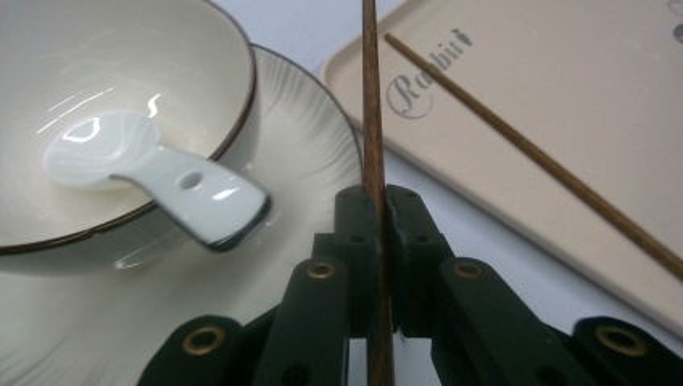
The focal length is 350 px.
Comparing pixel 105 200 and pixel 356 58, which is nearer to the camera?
pixel 105 200

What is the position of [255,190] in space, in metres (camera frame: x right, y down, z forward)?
(-0.019, -0.001, 0.078)

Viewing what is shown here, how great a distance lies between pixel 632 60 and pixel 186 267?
0.331 metres

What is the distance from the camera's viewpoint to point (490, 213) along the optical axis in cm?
18.2

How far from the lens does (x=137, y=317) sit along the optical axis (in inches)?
5.44

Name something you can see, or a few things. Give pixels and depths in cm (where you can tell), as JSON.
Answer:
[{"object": "white spoon", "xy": [152, 164], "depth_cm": 9.5}, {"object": "stick", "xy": [371, 97]}, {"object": "tray", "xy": [564, 89], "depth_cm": 23.6}, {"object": "chopstick", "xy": [532, 151], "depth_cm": 20.4}]

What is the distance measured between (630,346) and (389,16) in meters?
0.246

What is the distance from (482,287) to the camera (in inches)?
2.53

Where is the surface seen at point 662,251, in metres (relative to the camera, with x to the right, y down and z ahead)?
(0.166, 0.030, 0.179)

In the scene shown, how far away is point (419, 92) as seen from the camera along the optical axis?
222 mm

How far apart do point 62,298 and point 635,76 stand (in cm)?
36.5

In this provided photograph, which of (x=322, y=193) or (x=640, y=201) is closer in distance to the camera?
(x=322, y=193)

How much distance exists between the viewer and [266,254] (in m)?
0.155

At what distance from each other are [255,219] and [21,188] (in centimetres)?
12.2

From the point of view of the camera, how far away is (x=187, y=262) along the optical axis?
15.1 cm

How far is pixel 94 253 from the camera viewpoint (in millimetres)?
93

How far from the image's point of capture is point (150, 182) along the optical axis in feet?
0.283

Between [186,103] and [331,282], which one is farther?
[186,103]
